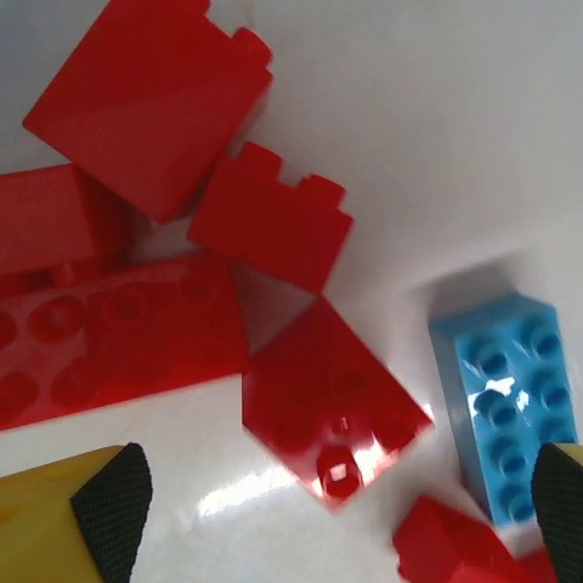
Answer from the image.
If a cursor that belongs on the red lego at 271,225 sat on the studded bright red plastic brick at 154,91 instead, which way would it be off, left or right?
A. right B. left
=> B
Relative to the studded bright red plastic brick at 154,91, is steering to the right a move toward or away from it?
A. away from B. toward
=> A
